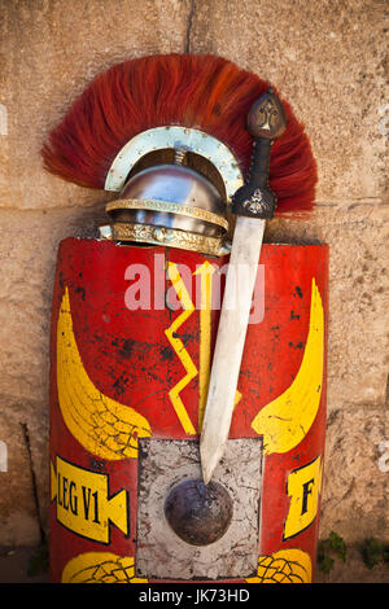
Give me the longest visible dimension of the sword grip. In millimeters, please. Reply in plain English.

216 mm.

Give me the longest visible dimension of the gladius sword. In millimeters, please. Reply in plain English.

661 mm.

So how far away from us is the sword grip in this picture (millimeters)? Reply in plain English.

Around 1120 mm.

